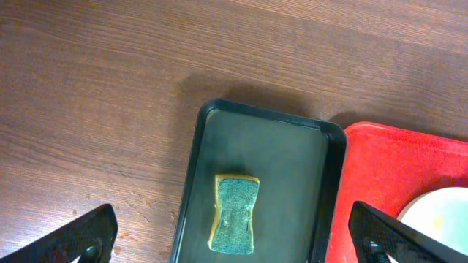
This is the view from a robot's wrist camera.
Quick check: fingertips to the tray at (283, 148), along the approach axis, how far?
Roughly 8.5 inches.

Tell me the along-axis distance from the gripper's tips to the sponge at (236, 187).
6.5 inches in the pointing direction.

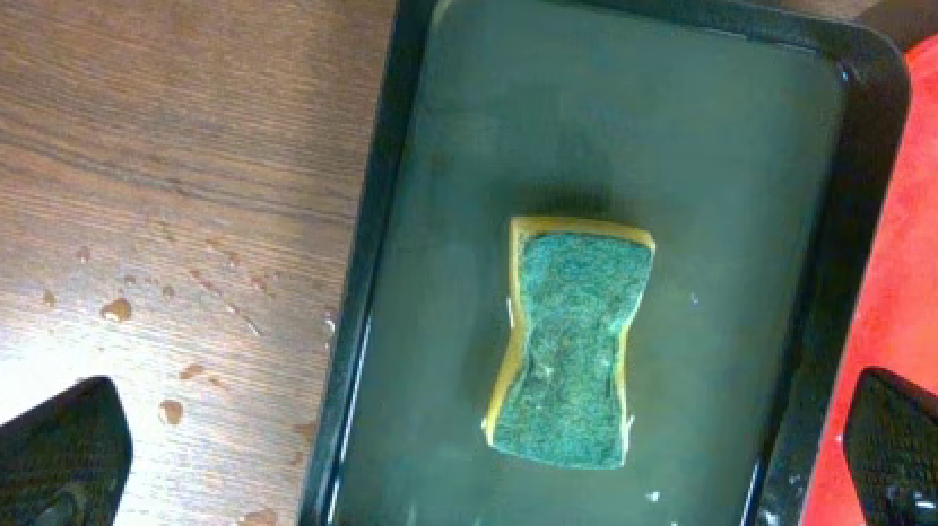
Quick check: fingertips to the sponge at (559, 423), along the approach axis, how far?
Roughly 5.6 inches.

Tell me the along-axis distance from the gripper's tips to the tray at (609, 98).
8.4 inches in the pointing direction.

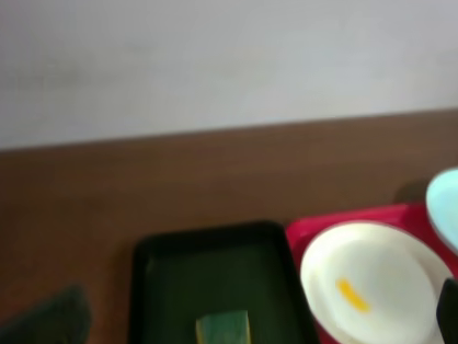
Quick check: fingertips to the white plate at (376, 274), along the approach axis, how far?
Roughly 11.1 inches.

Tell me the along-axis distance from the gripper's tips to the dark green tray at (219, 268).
11.2 inches in the pointing direction.

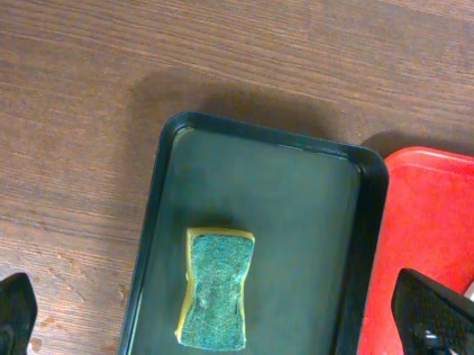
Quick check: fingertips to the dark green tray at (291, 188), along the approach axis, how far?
Roughly 8.5 inches.

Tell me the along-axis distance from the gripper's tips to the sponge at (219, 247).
6.5 inches in the pointing direction.

